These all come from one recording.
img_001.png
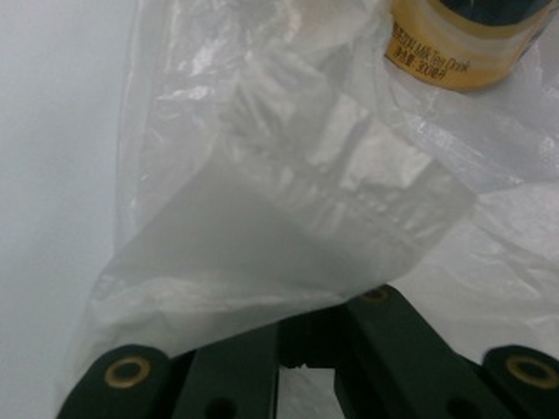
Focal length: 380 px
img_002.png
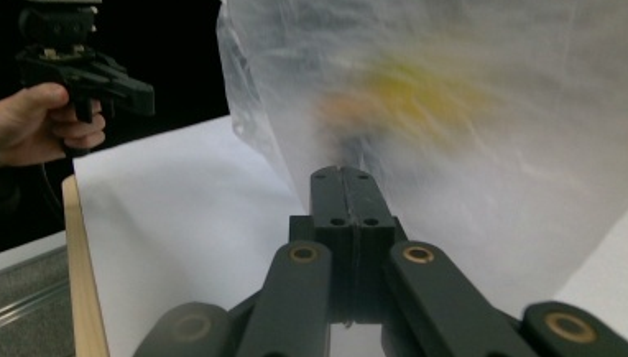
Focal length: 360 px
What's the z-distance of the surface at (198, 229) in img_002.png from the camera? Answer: 366 mm
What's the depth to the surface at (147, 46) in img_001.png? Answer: 155 mm
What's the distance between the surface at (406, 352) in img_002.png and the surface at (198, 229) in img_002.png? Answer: 334 mm
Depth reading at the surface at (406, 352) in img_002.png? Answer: 62 mm
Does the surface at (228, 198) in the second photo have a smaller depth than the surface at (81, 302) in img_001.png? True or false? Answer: false
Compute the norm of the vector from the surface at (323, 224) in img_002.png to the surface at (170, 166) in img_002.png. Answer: 459 mm
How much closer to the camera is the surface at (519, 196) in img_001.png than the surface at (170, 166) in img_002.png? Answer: 367 mm
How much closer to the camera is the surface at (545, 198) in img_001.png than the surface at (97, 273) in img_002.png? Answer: 189 mm
